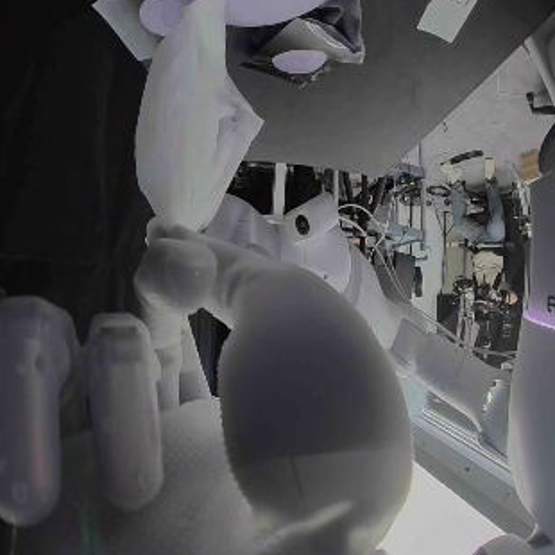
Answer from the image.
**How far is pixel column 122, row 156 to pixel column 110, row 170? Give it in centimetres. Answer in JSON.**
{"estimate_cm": 9.2}

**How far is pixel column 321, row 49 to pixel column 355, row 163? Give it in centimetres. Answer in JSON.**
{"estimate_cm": 42.5}

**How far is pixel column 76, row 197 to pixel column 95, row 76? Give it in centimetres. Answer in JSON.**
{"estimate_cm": 32.2}

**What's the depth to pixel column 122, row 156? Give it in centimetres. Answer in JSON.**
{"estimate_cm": 71.7}

